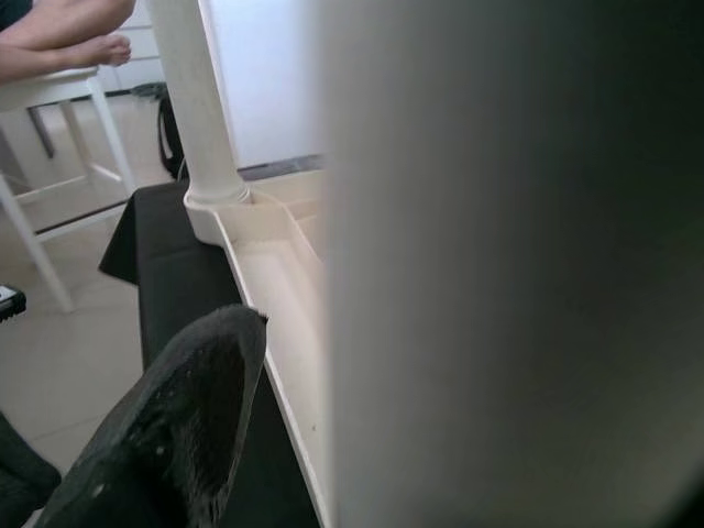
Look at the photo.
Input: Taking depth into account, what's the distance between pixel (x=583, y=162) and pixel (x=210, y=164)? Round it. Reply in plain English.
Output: I get 32 cm.
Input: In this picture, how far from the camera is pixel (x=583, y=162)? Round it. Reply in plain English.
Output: Somewhere near 7 cm.
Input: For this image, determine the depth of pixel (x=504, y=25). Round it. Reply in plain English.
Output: 8 cm from the camera.
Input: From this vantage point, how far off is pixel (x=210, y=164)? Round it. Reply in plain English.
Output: I'd say 35 cm.
